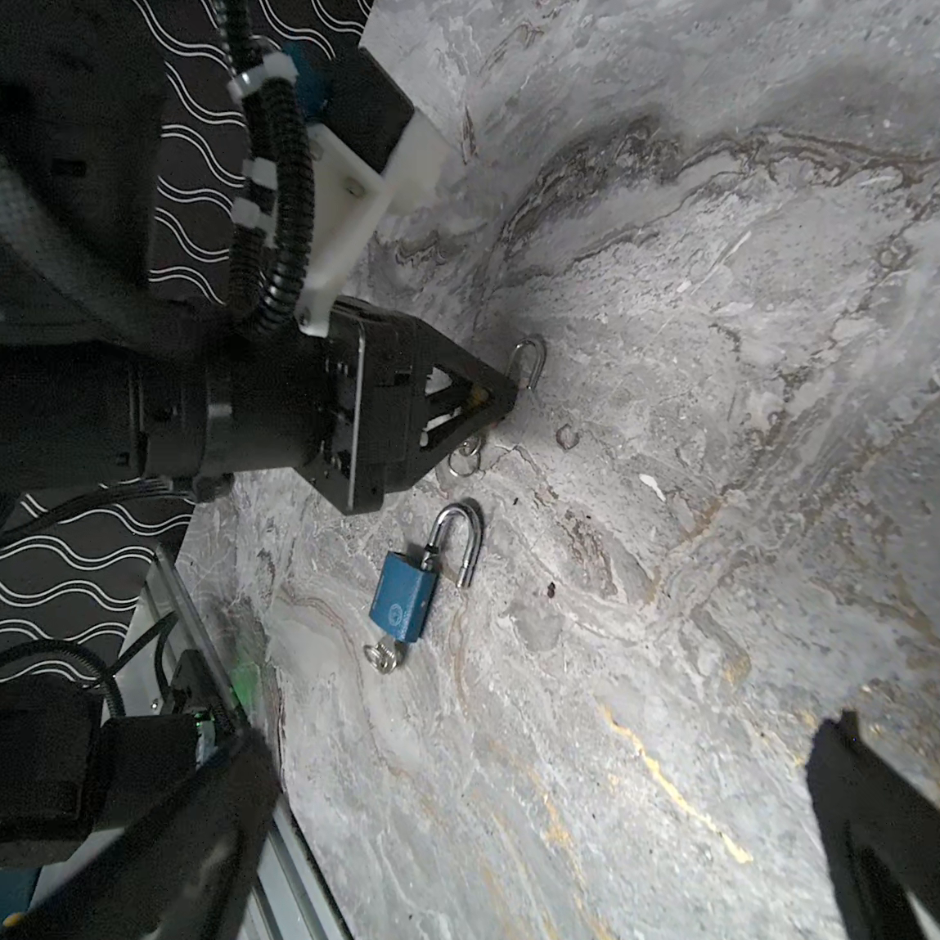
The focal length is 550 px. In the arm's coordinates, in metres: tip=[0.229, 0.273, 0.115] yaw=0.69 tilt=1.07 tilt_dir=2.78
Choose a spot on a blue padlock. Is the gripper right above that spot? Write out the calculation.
Blue padlock: at (402, 597)
Going straight down, the gripper lands at: (765, 727)
Gap right in the image ≈ -0.173 m
Gap up in the image ≈ 0.052 m
Image right, in the arm's axes = (cos(yaw), sin(yaw)) = (cos(0.69), sin(0.69)) = (0.771, 0.637)
Image up, in the arm's axes = (-sin(yaw), cos(yaw)) = (-0.637, 0.771)
Move = gap right × image right + gap up × image up = -0.173 × (0.771, 0.637) + 0.052 × (-0.637, 0.771) = (-0.167, -0.070) m
Target = tip + move = (0.229, 0.273) + (-0.167, -0.070) = (0.062, 0.203) m
Distance to move = √((-0.167)² + (-0.070)²) = 0.181 m
Lined up (within 0.02 m)? 0.181 ≥ 0.02, so no
